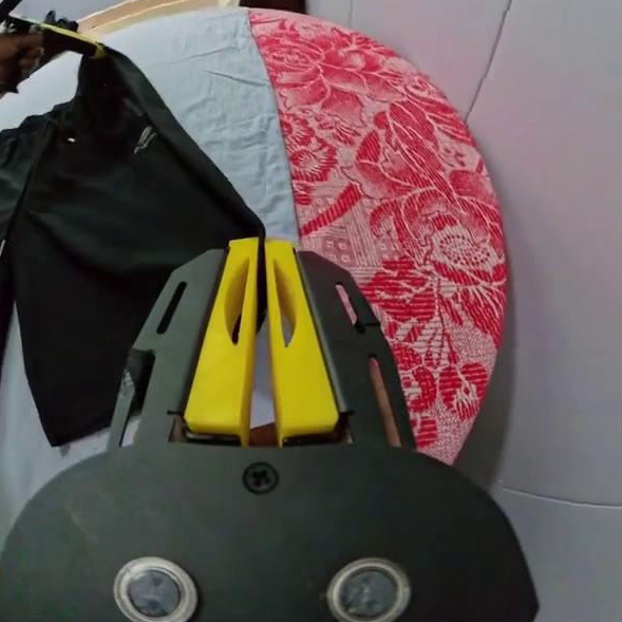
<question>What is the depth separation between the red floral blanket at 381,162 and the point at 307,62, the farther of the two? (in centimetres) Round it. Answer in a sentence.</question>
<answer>The gap is 9cm.</answer>
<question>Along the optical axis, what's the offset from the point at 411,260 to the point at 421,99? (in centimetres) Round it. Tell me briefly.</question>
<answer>11cm.</answer>
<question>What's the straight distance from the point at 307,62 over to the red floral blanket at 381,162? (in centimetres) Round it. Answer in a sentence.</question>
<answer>That's roughly 36cm.</answer>
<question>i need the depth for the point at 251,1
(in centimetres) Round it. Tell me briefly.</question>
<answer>About 98cm from the camera.</answer>
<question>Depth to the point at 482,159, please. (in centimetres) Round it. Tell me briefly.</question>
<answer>About 45cm from the camera.</answer>
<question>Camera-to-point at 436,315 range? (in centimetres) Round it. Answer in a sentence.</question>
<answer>It's 36cm away.</answer>
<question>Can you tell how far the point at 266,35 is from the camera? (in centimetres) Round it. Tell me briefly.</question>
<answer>Maybe 57cm.</answer>
